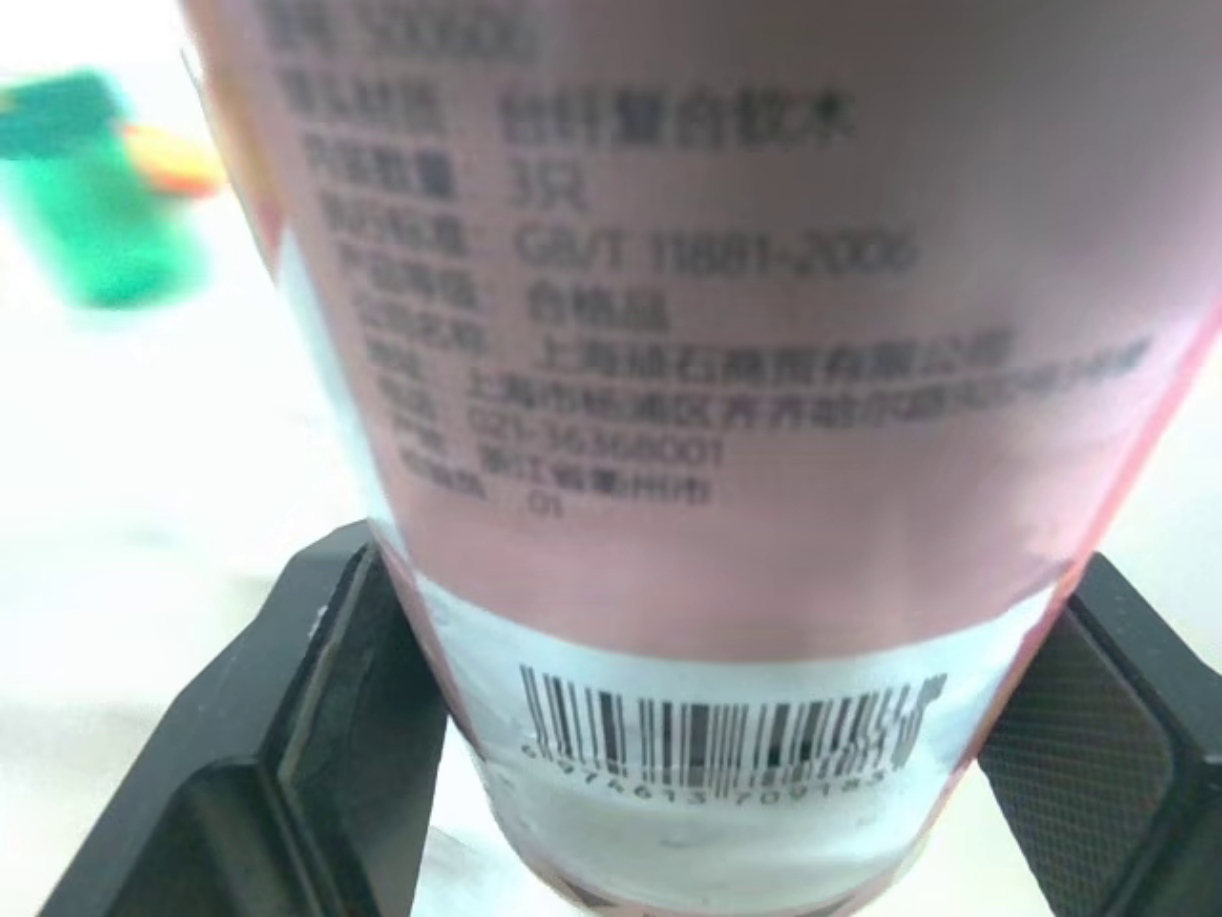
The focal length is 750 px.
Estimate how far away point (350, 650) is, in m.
0.061
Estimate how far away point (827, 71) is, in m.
0.032
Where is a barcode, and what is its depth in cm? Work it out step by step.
Position in the image: (722, 749)
Edge pixels: (536, 728), (917, 737)
Span in the image = √((917 - 536)² + (737 - 728)²) = 381 px
True span ≈ 3.0 cm
Distance from the camera = focal length · true span / span in the image = 750 · 3.0 / 381 = 5.9 cm
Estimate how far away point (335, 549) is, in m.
0.070
